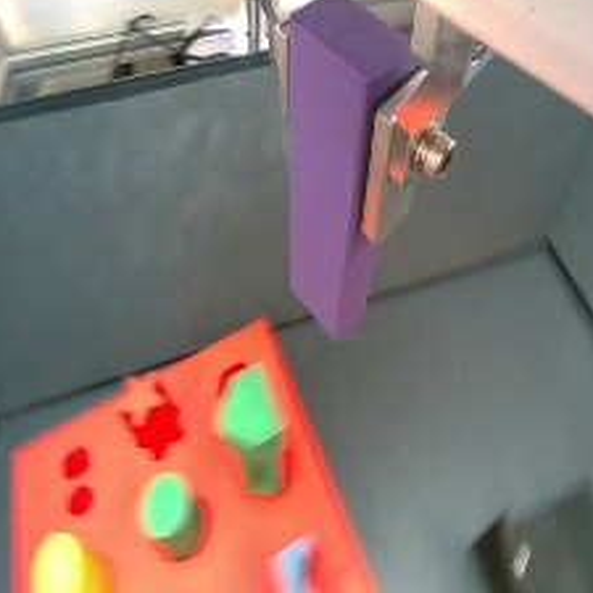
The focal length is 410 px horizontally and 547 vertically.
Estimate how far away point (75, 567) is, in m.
0.261
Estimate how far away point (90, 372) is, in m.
0.421
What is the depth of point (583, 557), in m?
0.344
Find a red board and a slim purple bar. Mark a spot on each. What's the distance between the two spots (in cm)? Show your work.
Red board: at (85, 478), depth ≈ 33.5 cm
Slim purple bar: at (341, 56), depth ≈ 11.4 cm
Difference across the image ≈ 26.4 cm
Depth difference = 33.5 - 11.4 = 22.1 cm
Total distance = √(difference across the image² + depth difference²) = √(26.4² + 22.1²) = 34.4 cm
